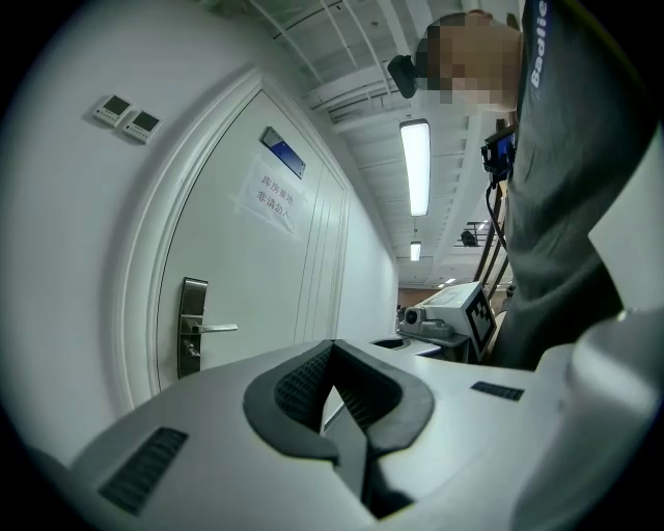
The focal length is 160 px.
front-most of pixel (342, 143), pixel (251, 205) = pixel (251, 205)
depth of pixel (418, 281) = 4.28 meters
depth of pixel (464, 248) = 3.24 meters
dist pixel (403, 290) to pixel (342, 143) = 4.13 meters
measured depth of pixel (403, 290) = 4.33 meters
